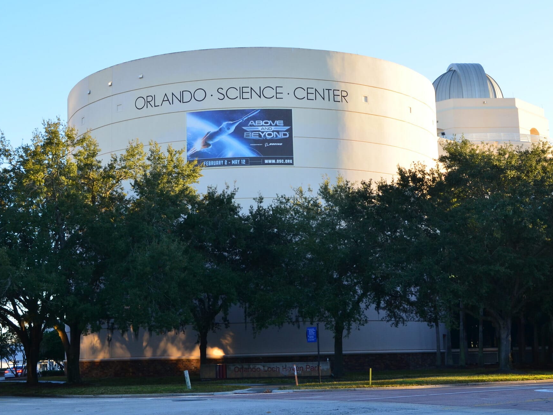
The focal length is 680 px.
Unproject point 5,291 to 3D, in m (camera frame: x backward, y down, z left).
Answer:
(-32.39, 3.94, 12.71)

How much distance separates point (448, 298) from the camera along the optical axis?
33682 millimetres

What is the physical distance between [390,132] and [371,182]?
8.83 m

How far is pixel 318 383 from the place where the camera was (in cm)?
3120

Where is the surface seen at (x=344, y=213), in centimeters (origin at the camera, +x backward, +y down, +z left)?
(-3888, 34, -388)

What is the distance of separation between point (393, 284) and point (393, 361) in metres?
18.7

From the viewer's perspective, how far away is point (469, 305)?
38706 millimetres

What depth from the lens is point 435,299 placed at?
36.2 meters

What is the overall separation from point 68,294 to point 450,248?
63.9 feet

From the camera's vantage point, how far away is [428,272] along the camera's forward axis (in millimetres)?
34381

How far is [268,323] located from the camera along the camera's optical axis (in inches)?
1503

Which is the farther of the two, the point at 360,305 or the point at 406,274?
the point at 360,305

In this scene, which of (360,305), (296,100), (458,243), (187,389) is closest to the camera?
(187,389)

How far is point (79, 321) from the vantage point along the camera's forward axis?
1415 inches

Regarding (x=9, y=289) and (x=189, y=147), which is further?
(x=189, y=147)

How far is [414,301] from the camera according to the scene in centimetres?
3810

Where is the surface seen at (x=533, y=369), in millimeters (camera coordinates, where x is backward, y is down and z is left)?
(-45424, 10782, -17188)

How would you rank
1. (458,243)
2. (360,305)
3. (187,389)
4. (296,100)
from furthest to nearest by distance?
(296,100) → (360,305) → (458,243) → (187,389)

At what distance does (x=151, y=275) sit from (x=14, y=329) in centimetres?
1265

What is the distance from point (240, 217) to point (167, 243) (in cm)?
741

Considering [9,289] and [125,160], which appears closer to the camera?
[9,289]

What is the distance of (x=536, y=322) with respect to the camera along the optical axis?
52.7 metres

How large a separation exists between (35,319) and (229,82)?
24882mm
